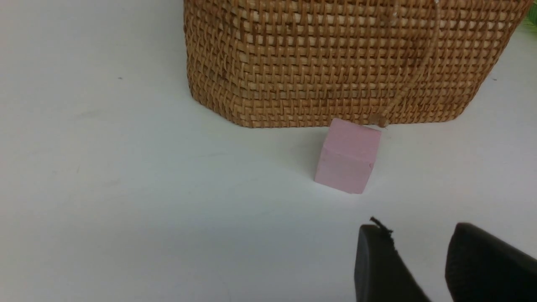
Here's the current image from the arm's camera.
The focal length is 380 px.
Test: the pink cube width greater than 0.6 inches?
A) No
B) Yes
B
